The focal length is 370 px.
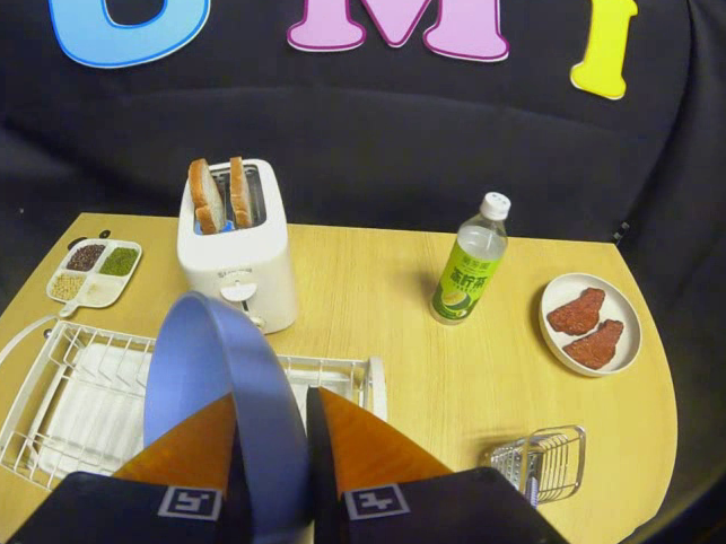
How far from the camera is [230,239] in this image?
353 millimetres

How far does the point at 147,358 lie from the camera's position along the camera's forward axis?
1.296 ft

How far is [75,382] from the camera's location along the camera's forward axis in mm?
346

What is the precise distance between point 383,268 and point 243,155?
1.026 feet

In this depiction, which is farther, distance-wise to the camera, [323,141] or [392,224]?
[392,224]

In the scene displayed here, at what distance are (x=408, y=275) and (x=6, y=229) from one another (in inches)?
36.21

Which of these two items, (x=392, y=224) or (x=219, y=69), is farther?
(x=392, y=224)

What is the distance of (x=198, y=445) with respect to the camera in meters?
0.093

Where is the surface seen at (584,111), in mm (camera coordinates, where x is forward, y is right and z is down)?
(547, 444, -326)

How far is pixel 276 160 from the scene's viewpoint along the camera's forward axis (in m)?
0.578

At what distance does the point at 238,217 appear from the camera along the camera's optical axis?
38.0cm

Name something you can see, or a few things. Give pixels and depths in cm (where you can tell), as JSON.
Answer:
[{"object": "blue plate", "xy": [213, 375]}, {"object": "wooden counter", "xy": [411, 363], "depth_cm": 45.7}, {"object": "white two-slot toaster", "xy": [238, 260], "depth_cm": 34.3}, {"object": "wire basket", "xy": [548, 461]}, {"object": "white dish rack", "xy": [51, 388], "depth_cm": 32.6}]

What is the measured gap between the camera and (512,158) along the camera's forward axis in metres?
0.619

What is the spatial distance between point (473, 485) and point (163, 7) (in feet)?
2.050

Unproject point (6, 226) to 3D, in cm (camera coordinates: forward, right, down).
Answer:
(56.9, -84.0, -10.8)

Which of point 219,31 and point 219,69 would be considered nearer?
point 219,31

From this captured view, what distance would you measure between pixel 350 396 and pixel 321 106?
1.528ft

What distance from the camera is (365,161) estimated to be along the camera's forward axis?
1.962 ft
